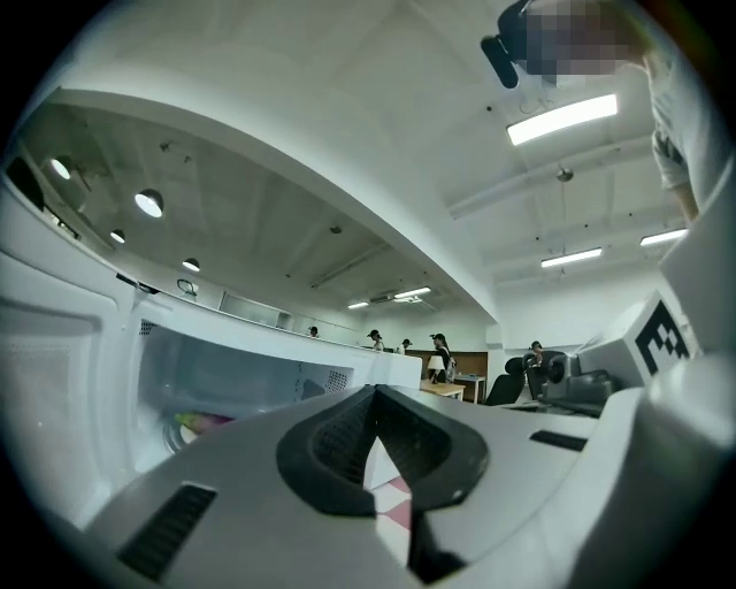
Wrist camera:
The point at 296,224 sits 2.99 meters from the camera.
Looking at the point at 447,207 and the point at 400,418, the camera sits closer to the point at 400,418.
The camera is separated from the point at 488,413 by 0.06 meters.
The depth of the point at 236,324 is 0.16 meters.
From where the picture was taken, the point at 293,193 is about 2.35 meters away.
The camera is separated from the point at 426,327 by 5.02 meters.
